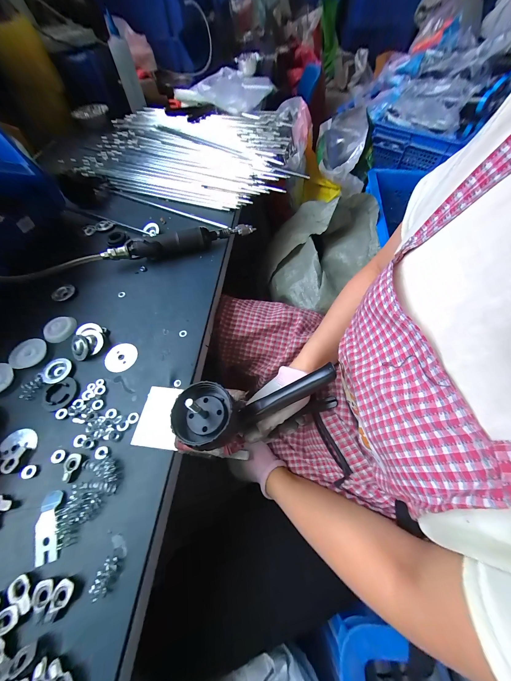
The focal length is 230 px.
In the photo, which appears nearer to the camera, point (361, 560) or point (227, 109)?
point (361, 560)

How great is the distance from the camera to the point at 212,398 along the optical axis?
25.8cm

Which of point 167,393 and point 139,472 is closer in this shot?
point 139,472

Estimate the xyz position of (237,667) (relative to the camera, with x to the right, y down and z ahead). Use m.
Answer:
(-0.023, 0.405, 0.281)

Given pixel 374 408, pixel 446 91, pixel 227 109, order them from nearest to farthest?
pixel 374 408 → pixel 227 109 → pixel 446 91

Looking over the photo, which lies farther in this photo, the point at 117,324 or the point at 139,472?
the point at 117,324

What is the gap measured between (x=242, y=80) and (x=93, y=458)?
3.825 ft

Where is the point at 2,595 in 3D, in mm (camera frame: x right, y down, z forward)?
(-236, 238, 212)

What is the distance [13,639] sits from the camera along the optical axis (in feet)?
0.640

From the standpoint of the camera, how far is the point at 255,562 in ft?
1.253

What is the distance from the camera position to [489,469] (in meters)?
0.124

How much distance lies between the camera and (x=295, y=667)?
0.292m

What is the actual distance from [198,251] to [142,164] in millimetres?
380

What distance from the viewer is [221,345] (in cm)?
43.3

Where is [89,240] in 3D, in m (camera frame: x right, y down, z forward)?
(-0.379, -0.229, 0.519)

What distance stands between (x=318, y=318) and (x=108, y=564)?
46.1cm

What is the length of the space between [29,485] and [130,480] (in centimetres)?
11.5

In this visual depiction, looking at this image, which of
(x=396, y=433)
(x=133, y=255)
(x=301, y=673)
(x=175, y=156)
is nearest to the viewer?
(x=396, y=433)

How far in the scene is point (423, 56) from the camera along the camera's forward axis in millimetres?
877

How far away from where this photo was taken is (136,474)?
26.4 centimetres

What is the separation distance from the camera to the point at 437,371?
0.516 feet

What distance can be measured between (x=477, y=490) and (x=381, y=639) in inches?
10.27

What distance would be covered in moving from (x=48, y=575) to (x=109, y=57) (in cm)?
154.0
